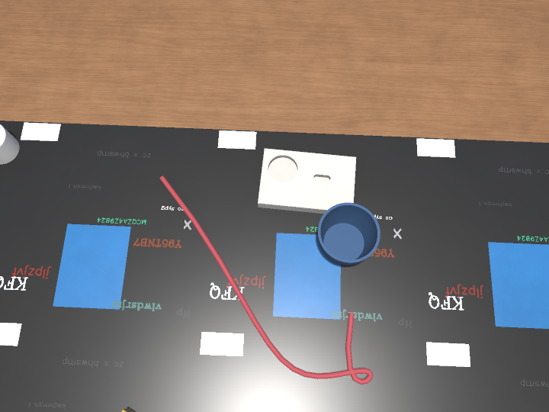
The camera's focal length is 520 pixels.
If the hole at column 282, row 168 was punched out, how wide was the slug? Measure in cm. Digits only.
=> 3
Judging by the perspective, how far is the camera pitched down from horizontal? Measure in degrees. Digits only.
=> 71
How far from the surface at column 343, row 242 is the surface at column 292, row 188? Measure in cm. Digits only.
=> 7
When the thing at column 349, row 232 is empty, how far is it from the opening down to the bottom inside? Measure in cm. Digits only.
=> 4
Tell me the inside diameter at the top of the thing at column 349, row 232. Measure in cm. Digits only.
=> 5
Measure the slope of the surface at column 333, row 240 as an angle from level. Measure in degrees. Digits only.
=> 0
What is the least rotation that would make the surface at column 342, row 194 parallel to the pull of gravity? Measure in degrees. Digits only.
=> 90
